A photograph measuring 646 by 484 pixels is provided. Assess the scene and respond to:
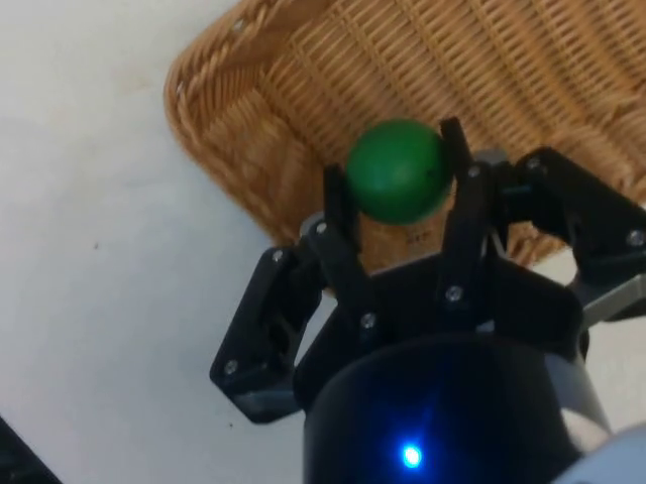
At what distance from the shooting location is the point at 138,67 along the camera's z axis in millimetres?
341

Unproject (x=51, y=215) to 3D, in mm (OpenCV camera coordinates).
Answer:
(-176, -24, 399)

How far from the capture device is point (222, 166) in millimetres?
296

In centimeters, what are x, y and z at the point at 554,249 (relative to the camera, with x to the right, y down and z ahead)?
(11.6, -0.2, 31.1)

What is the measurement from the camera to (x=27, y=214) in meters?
0.400

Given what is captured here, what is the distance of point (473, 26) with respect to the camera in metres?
0.301

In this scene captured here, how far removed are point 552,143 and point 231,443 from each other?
13.43 inches

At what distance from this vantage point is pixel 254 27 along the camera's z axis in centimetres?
26.2

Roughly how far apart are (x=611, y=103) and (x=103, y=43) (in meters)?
0.270

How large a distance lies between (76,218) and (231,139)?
0.150m

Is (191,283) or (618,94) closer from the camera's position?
(618,94)

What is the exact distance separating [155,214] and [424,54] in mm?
193

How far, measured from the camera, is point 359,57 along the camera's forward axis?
0.313 meters

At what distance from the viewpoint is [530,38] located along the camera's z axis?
302 mm

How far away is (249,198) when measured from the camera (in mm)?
306

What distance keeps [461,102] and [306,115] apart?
3.23 inches

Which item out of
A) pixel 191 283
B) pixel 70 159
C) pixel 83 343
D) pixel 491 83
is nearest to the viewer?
pixel 491 83

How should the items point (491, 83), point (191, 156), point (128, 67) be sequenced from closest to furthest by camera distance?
point (191, 156) → point (491, 83) → point (128, 67)

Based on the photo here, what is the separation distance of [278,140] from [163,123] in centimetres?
7.6

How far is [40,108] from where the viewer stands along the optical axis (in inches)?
14.14

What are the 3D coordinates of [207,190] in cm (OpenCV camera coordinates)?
(-7.2, -3.9, 37.9)

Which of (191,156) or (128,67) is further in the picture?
(128,67)

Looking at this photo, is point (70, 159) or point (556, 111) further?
point (70, 159)
